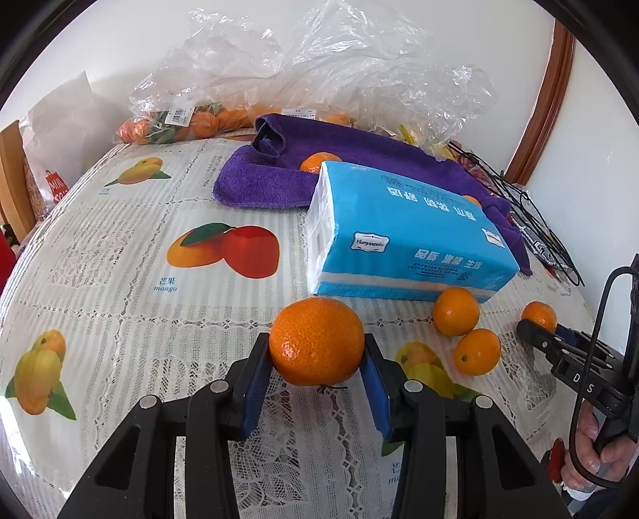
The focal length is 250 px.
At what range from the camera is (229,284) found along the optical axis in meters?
0.15

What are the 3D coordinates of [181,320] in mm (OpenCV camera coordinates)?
(-76, 25, 123)

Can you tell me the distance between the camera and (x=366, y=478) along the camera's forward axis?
3.33 inches

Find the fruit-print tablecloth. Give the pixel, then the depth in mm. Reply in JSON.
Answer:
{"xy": [119, 248], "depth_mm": 143}

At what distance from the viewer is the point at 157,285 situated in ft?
0.44

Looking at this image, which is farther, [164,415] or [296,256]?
[296,256]

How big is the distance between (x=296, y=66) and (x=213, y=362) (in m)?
0.32

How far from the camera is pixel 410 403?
66 millimetres

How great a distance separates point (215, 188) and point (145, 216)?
69 mm

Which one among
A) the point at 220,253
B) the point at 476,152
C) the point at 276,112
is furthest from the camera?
the point at 476,152

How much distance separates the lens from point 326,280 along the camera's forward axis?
0.14 metres

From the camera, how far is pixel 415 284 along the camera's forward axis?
0.15m

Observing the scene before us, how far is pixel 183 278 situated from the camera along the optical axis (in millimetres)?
142

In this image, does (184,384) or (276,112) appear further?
(276,112)

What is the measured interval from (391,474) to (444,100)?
395mm

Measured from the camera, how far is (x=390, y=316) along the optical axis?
0.514 feet

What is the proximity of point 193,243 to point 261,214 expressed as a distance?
0.06 meters

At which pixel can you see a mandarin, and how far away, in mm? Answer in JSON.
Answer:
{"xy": [317, 347], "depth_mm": 89}

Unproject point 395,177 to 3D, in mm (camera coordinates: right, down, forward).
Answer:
(59, -73, 164)
